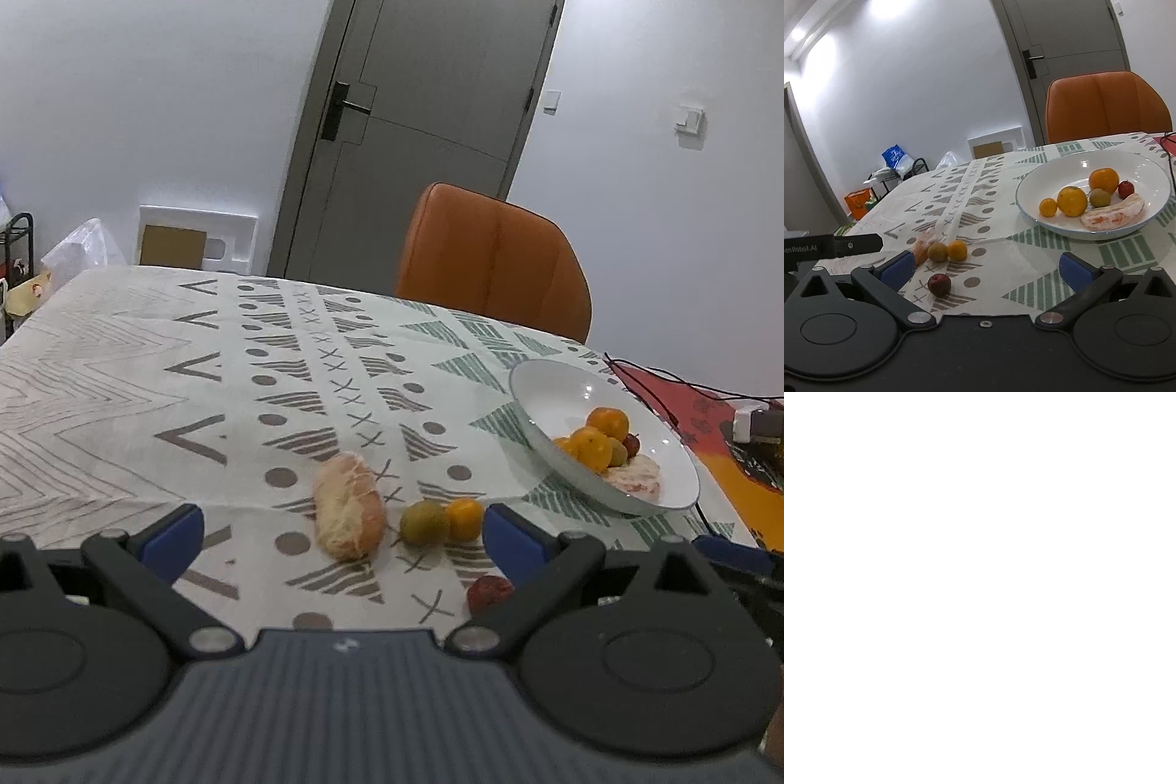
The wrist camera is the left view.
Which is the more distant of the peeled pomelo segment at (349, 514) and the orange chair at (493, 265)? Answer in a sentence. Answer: Between the peeled pomelo segment at (349, 514) and the orange chair at (493, 265), the one lying at greater depth is the orange chair.
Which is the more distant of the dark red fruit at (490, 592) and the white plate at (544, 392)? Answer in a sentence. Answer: Between the dark red fruit at (490, 592) and the white plate at (544, 392), the one lying at greater depth is the white plate.
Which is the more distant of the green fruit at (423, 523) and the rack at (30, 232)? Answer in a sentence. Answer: Between the green fruit at (423, 523) and the rack at (30, 232), the one lying at greater depth is the rack.
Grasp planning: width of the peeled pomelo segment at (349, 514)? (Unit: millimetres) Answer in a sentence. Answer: From the image, the width of the peeled pomelo segment at (349, 514) is estimated at 37 millimetres.
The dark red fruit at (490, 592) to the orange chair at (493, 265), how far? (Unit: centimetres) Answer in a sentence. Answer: The actual distance between the dark red fruit at (490, 592) and the orange chair at (493, 265) is close to 77.3 centimetres.
